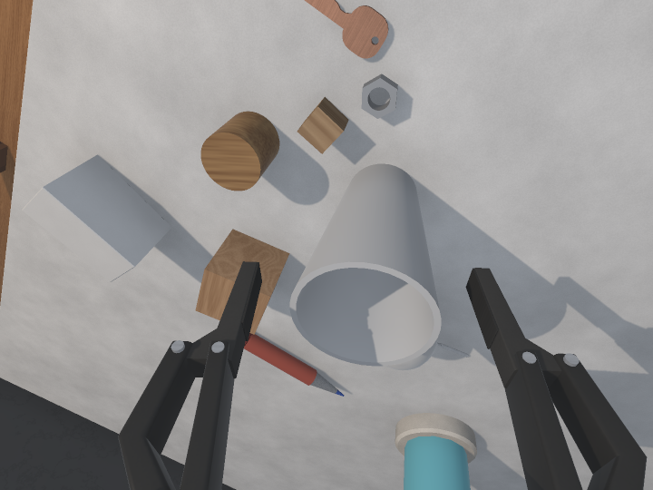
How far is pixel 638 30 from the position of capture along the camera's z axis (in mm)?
171

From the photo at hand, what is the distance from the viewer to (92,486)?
0.578 metres

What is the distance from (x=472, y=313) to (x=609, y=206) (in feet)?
0.406

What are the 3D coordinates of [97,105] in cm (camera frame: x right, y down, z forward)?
(-16.0, -9.7, 25.2)

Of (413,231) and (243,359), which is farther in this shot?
(243,359)

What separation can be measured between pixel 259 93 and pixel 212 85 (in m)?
0.031

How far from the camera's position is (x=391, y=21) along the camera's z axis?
0.188 meters

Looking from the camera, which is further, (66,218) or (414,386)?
(414,386)

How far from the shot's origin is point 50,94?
10.01 inches

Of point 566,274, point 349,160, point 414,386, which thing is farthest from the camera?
point 414,386

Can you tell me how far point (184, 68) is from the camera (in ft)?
0.736

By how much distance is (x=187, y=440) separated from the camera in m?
0.593

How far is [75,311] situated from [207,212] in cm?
25.6

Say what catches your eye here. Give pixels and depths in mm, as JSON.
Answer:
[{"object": "nut", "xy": [376, 108], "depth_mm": 210}, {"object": "marker", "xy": [287, 363], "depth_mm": 374}, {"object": "cup", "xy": [366, 298], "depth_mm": 211}, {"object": "cylinder", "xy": [240, 151], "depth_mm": 208}, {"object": "cube", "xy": [323, 125], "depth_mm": 208}, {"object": "key", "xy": [356, 26], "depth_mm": 190}]

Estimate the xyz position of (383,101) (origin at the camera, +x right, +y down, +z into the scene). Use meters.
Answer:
(0.033, -0.085, 0.213)

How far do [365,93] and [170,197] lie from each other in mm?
177

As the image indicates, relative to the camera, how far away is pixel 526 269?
26.4 centimetres

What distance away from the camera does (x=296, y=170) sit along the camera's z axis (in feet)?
0.827
